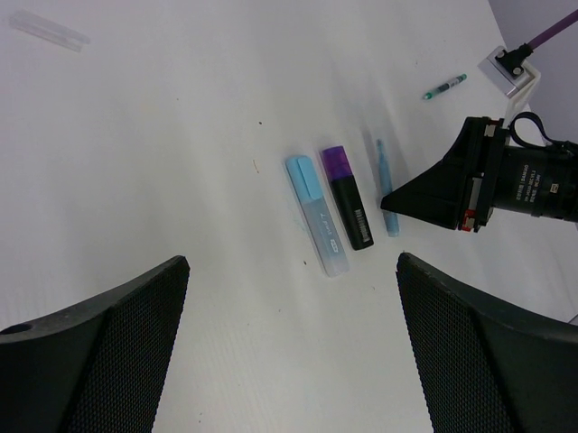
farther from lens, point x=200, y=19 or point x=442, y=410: Point x=200, y=19
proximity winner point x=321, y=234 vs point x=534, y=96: Point x=321, y=234
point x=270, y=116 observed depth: 341 millimeters
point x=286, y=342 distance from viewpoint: 295 millimeters
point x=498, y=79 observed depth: 293 millimeters
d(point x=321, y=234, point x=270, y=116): 124 millimeters
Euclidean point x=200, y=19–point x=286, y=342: 303 millimeters
